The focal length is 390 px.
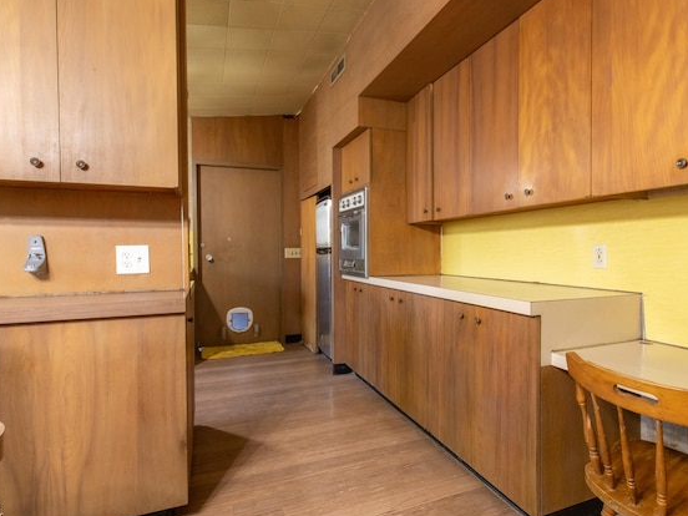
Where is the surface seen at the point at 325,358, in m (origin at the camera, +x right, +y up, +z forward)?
(-0.17, -1.02, 3.95)

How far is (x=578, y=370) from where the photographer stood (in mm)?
1084

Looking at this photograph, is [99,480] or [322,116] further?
[322,116]

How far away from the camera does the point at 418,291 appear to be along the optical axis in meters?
2.22

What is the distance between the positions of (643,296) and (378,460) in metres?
1.49

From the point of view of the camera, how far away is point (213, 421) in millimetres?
2576

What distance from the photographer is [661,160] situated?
49.8 inches

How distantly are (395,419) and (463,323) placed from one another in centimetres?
104

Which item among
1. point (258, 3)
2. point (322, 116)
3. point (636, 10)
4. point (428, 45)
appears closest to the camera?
point (636, 10)

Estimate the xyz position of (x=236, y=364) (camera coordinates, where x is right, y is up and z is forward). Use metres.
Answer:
(-1.03, -1.03, 3.81)

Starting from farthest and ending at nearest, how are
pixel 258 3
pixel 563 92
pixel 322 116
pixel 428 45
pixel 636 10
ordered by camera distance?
1. pixel 322 116
2. pixel 258 3
3. pixel 428 45
4. pixel 563 92
5. pixel 636 10

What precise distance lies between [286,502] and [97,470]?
2.49 feet

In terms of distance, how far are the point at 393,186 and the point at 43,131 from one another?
209 centimetres

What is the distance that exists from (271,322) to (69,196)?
10.2ft

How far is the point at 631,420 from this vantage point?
61.6 inches

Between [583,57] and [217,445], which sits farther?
[217,445]

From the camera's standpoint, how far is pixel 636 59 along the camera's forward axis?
1328mm

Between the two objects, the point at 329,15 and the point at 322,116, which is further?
the point at 322,116

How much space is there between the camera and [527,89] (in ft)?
5.92

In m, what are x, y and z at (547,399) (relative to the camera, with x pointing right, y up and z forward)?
(0.77, -0.53, 1.43)

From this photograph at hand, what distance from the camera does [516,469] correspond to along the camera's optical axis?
4.99 ft

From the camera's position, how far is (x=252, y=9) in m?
2.55

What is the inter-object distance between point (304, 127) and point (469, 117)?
2528 millimetres
